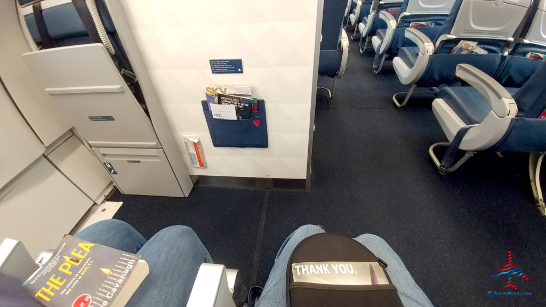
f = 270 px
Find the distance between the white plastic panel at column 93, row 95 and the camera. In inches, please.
About 43 in.
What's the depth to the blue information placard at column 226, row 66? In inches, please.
About 42 in.
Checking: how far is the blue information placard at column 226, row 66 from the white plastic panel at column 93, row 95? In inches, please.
About 22 in.
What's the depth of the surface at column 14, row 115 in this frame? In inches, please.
About 44 in.
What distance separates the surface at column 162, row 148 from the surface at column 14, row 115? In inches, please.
About 23 in.
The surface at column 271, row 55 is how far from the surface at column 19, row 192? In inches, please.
About 48 in.
